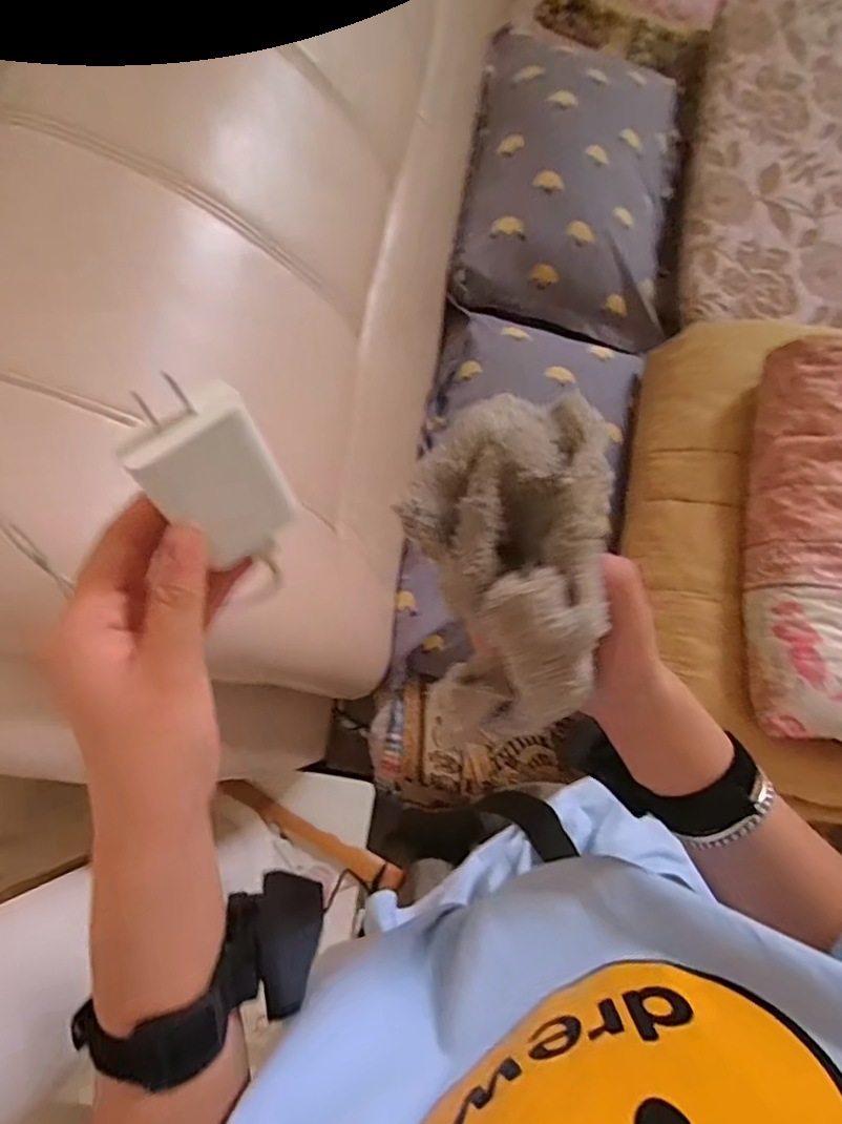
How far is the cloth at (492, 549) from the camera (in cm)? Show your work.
Opposite edges: (501, 394), (523, 736)
Physical size ~ 15.1 cm
Size in pixels = sqrt((523 - 501)**2 + (736 - 394)**2) = 343 px
Focal length ~ 590 px
Distance from the camera = focal length * physical size / size in pixels = 590 * 15.1 / 343 = 26.0 cm
